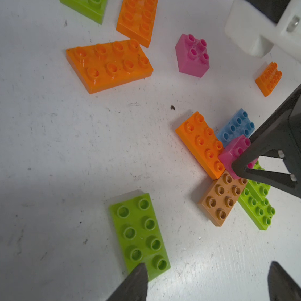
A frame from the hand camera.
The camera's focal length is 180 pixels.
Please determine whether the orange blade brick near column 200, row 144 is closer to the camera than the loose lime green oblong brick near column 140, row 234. no
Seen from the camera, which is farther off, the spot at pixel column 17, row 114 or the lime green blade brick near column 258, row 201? the lime green blade brick near column 258, row 201
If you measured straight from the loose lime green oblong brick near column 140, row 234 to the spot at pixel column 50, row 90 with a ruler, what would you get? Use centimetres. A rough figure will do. approximately 13 cm
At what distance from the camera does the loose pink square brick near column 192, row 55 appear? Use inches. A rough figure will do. approximately 8 in
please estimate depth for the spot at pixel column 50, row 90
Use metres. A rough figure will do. approximately 0.17 m
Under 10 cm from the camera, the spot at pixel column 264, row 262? no
